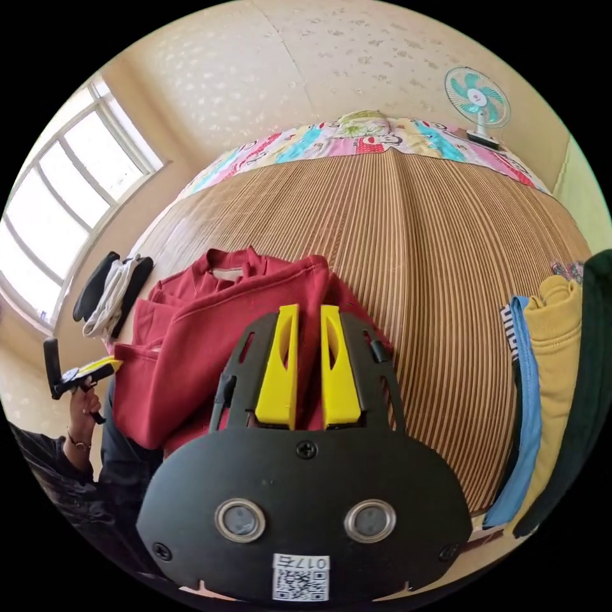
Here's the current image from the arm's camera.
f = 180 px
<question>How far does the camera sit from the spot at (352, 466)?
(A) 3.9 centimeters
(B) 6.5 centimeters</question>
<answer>A</answer>
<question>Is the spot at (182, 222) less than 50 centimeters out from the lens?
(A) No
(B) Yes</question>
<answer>A</answer>
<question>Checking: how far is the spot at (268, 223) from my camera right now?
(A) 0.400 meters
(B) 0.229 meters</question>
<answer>A</answer>
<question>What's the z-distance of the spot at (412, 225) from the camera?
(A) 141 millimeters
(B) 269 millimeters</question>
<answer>B</answer>
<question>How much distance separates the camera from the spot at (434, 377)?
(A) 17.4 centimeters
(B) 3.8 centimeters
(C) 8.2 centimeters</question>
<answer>A</answer>
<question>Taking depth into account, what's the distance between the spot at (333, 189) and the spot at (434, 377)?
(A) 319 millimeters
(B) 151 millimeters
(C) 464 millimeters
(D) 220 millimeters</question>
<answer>C</answer>
